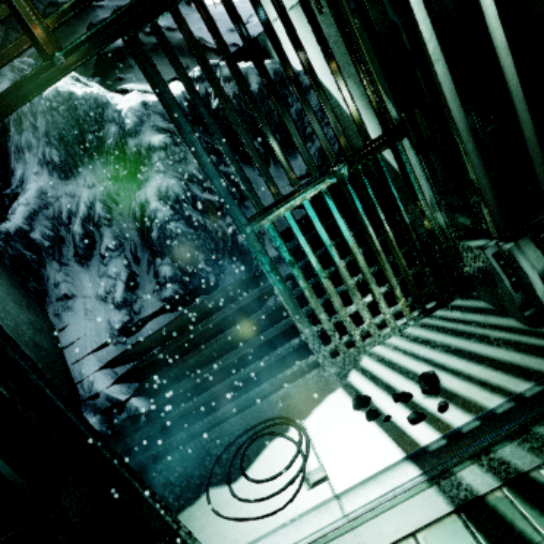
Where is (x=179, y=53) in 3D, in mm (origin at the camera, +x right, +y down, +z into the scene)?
(-1303, -2968, 6452)

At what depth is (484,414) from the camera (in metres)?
3.03

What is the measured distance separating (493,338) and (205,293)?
8.38 ft

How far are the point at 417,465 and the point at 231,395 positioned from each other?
1849 mm

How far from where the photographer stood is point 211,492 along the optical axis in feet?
11.6

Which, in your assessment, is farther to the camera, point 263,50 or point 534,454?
point 263,50

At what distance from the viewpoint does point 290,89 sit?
4.67 metres

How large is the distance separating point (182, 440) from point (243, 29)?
132 inches

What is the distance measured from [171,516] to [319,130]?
2.63 m

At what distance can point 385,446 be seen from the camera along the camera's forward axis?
10.4ft

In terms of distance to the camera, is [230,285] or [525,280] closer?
[525,280]

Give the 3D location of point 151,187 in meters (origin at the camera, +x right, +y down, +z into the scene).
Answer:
(-1.16, -0.79, 4.38)

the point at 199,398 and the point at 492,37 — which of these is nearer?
the point at 492,37

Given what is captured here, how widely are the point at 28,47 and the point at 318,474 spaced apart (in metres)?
3.32

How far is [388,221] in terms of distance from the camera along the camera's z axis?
15.0 ft

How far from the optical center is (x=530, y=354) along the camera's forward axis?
10.7ft

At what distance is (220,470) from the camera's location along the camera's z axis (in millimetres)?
3690

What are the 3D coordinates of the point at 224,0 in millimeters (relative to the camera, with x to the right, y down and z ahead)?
(-312, -1664, 2965)

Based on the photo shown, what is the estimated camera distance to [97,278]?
476 centimetres

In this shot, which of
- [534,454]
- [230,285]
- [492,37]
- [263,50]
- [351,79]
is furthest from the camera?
[263,50]

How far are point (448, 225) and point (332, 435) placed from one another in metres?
1.83

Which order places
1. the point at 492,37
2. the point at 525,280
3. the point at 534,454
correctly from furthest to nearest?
the point at 525,280 > the point at 492,37 > the point at 534,454

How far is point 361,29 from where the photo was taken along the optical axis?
3.29 metres
